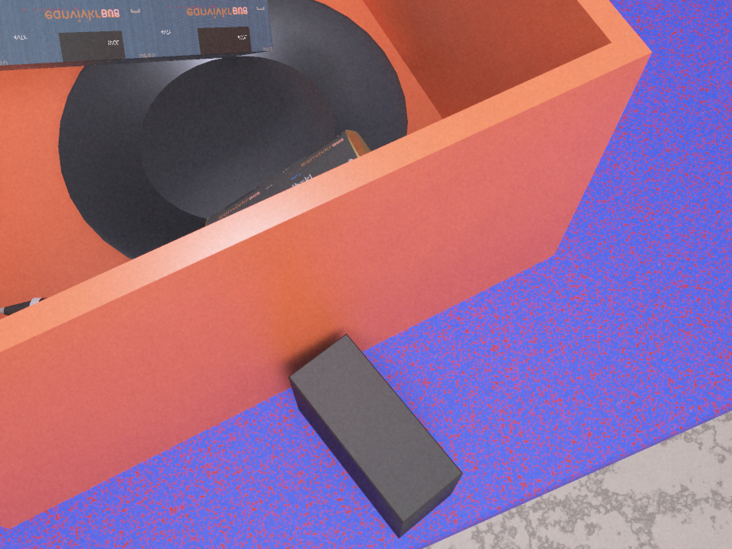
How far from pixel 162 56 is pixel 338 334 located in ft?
0.72

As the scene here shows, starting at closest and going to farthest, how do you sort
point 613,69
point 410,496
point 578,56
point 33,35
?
1. point 613,69
2. point 578,56
3. point 410,496
4. point 33,35

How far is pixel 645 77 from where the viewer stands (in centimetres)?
63.8

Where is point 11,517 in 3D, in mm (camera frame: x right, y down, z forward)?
(-212, 146, 487)

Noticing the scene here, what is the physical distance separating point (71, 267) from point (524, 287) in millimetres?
318

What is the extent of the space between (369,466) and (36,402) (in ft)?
0.57

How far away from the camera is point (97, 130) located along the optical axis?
0.60m

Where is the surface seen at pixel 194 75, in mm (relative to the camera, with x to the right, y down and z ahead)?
(-133, -155, 633)

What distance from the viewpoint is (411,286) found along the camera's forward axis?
485 mm

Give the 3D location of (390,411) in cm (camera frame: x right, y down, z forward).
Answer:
(1.3, 7.6, 45.4)

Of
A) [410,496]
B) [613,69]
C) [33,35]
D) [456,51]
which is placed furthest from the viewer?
[456,51]

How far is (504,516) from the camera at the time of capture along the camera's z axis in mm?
1277

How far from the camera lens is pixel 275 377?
505mm

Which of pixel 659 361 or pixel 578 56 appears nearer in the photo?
pixel 578 56

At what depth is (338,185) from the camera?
0.35m

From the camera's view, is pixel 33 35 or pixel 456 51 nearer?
pixel 33 35

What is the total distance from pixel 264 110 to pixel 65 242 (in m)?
0.17

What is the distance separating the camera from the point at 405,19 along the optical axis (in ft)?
1.97

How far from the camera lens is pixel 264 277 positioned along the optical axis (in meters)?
0.38

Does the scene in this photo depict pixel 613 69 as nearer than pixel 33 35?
Yes

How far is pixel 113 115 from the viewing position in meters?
0.61

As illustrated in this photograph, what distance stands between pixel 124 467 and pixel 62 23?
0.28 m

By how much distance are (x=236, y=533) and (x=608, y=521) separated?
0.93 m
